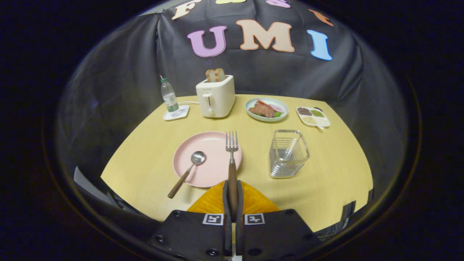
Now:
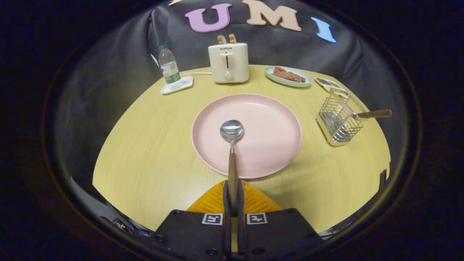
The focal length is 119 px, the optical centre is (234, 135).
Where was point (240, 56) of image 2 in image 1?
[219, 96]
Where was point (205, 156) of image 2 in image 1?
[178, 172]
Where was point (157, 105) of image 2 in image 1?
[159, 129]
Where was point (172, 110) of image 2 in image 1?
[168, 136]
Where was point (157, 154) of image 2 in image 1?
[154, 166]
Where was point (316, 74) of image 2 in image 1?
[303, 101]
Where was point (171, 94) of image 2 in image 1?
[171, 121]
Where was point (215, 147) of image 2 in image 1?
[186, 168]
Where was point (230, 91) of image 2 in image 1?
[211, 125]
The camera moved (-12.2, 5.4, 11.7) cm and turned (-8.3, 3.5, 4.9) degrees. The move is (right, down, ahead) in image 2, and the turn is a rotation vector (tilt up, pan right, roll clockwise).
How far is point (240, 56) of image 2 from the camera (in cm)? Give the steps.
Match in image 1: (219, 96)
Lens distortion: too large to triangulate
Depth by eye: about 29.1 cm
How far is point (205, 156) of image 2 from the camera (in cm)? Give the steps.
Match in image 1: (178, 172)
Lens distortion: too large to triangulate
Depth by eye: about 18.7 cm
